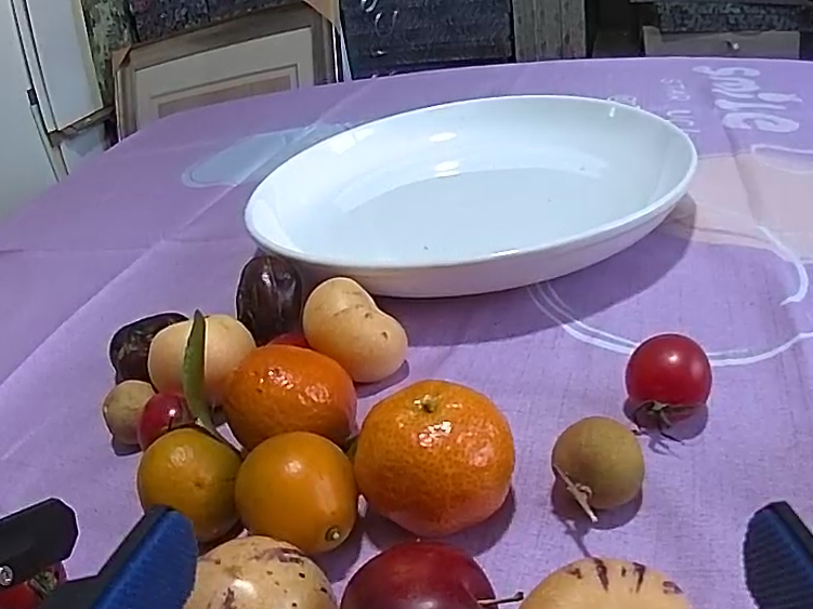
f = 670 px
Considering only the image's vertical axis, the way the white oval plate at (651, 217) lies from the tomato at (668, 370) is up.
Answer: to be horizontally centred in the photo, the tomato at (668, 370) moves left.
